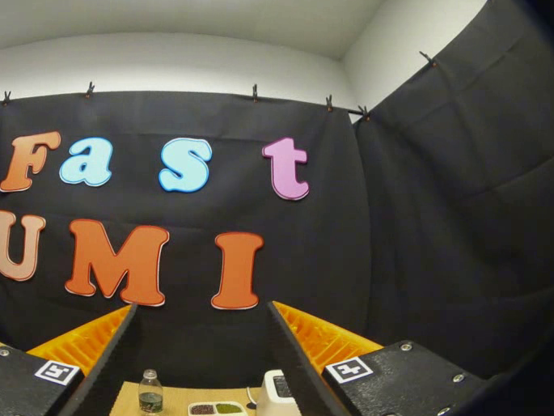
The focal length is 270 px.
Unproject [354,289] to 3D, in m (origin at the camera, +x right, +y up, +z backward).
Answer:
(0.295, -0.324, -0.867)

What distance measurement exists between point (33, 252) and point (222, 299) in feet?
2.191

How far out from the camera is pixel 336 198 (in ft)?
3.085

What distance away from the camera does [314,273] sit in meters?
0.849

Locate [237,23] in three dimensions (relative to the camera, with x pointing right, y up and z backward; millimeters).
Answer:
(-214, 1950, -1833)

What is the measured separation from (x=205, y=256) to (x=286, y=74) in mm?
1964

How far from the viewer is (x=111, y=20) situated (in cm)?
147.2

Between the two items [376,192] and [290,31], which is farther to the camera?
[290,31]

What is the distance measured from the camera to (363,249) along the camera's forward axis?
0.914 meters

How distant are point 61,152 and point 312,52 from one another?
2.494 meters

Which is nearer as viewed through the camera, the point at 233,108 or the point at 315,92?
the point at 233,108

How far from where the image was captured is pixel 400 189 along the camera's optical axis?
2.801 ft

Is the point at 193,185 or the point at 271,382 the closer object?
the point at 271,382

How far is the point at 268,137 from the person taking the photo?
3.102 ft

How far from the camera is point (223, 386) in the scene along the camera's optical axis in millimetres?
674

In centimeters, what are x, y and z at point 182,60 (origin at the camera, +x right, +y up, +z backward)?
(-75.2, 150.8, -184.9)

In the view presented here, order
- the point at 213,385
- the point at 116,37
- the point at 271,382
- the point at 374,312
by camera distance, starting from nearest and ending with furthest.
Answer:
the point at 271,382 < the point at 213,385 < the point at 374,312 < the point at 116,37

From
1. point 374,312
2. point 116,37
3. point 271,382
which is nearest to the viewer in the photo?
point 271,382

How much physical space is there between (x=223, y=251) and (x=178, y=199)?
0.244 meters

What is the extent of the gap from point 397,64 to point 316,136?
1207 mm

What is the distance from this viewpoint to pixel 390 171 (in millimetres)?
904

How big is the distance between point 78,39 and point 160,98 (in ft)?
6.242

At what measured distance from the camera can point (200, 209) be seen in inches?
31.76
